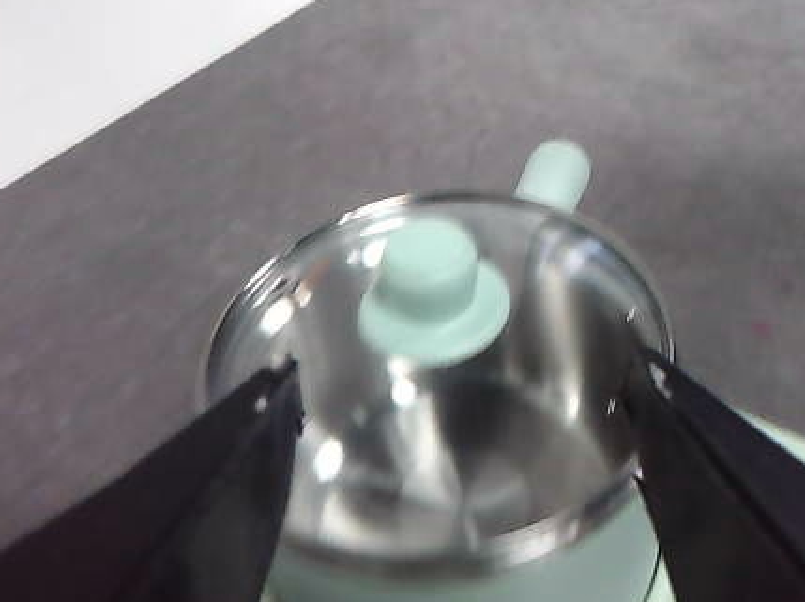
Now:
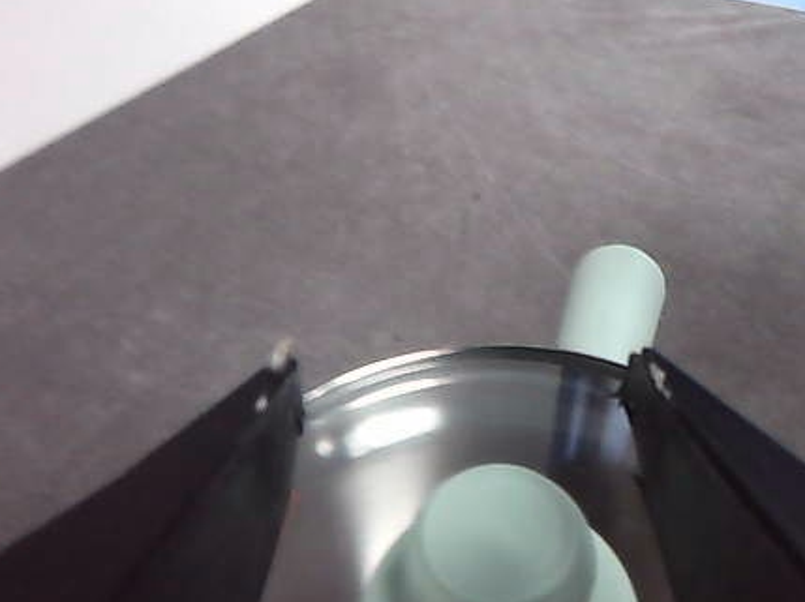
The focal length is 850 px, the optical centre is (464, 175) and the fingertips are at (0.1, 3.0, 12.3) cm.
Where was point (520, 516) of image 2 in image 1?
[439, 246]
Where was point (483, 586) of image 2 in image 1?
[415, 275]
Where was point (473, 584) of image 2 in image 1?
[412, 273]
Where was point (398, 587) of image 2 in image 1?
[380, 291]
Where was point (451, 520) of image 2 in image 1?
[400, 249]
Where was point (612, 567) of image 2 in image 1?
[493, 273]
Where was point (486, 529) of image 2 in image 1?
[419, 251]
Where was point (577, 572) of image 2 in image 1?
[468, 270]
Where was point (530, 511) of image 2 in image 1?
[445, 244]
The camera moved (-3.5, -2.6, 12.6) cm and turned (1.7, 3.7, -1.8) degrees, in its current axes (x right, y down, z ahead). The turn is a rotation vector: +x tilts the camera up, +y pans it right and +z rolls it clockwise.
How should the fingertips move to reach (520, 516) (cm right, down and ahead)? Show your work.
In image 1: (439, 246)
Lens distortion: small
Without the rotation = (439, 246) rotated by (-1.7, -3.7, 1.8) degrees = (381, 270)
Shift in y = 270 - 516 = -246 px
Pixels from centre = 270 - 175 = 95 px
Depth = (focal length * move down - pixels from centre * move ahead) / shift = (850 * (-2.6) - 95 * 12.6) / (-246) = (-2210 - 1197) / (-246) = -3407 / (-246) = 13.8 cm
Right of the camera = (x - centre x) * depth / focal length = (520 - 464) * 13.8 / 850 = 0.9 cm
Down from the camera = (y - centre y) * depth / focal length = (516 - 175) * 13.8 / 850 = 5.5 cm
Offset = (right, down, depth) - fingertips = (0.9, 5.5, 13.8) - (0.1, 3.0, 12.3) = (0.8, 2.5, 1.5) cm
Between the fingers? no
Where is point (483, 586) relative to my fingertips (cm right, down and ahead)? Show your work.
In image 1: (415, 275)
Lens distortion: small
Without the rotation = (415, 275) rotated by (-1.7, -3.7, 1.8) degrees = (356, 299)
Shift in y = 299 - 586 = -287 px
Pixels from centre = 299 - 175 = 124 px
Depth = (focal length * move down - pixels from centre * move ahead) / shift = (850 * (-2.6) - 124 * 12.6) / (-287) = (-2210 - 1562.4) / (-287) = -3772.4 / (-287) = 13.1 cm
Right of the camera = (x - centre x) * depth / focal length = (483 - 464) * 13.1 / 850 = 0.3 cm
Down from the camera = (y - centre y) * depth / focal length = (586 - 175) * 13.1 / 850 = 6.3 cm
Offset = (right, down, depth) - fingertips = (0.3, 6.3, 13.1) - (0.1, 3.0, 12.3) = (0.2, 3.3, 0.8) cm
Between the fingers? no
